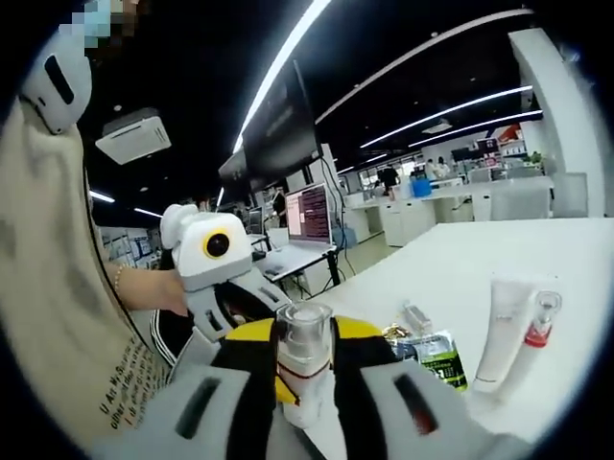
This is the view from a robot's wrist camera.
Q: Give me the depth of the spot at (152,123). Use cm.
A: 165.9
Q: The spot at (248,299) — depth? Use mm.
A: 181
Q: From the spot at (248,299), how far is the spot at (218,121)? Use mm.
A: 3308
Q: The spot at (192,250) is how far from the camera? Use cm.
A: 15.2
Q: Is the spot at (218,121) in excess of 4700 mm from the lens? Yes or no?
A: no
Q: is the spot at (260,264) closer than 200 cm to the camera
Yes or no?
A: yes
